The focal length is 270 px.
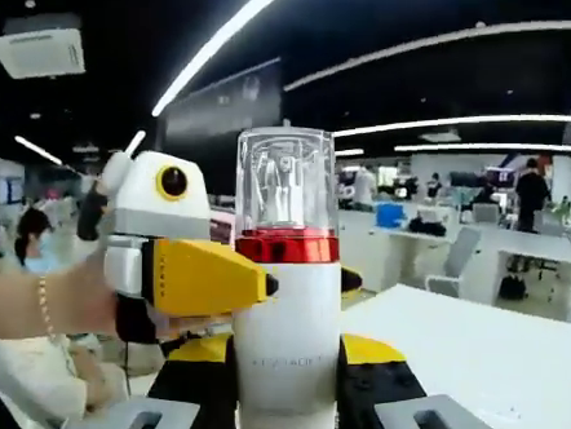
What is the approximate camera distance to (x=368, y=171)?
5670 millimetres

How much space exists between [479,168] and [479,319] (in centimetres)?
505.6

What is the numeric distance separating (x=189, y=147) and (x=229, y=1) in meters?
1.86

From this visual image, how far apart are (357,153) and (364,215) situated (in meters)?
2.29

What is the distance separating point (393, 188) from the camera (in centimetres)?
551.9

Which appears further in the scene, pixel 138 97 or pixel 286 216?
pixel 138 97

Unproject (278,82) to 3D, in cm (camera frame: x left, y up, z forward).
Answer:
(1.8, 31.8, 60.4)

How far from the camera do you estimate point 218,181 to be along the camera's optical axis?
75.4cm

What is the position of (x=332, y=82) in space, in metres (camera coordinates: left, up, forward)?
(-0.679, 1.927, 3.612)

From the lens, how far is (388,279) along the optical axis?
2817 mm

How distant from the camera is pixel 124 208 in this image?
0.16m

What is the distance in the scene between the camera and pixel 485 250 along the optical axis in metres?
1.82

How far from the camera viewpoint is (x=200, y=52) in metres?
2.26

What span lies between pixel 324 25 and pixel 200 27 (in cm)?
123.2

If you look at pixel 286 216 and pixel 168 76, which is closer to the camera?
pixel 286 216

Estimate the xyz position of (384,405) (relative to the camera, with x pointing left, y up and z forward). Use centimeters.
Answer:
(-2.6, -5.1, 5.7)

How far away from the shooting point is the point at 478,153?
4.42m

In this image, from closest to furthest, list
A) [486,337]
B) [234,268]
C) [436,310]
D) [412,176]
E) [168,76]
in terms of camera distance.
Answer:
1. [234,268]
2. [486,337]
3. [436,310]
4. [168,76]
5. [412,176]

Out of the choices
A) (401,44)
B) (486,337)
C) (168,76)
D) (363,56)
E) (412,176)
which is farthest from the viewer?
(412,176)

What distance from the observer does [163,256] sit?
0.09m

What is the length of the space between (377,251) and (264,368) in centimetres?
285.2

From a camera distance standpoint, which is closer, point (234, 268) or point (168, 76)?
point (234, 268)

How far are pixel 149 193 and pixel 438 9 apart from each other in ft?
9.07
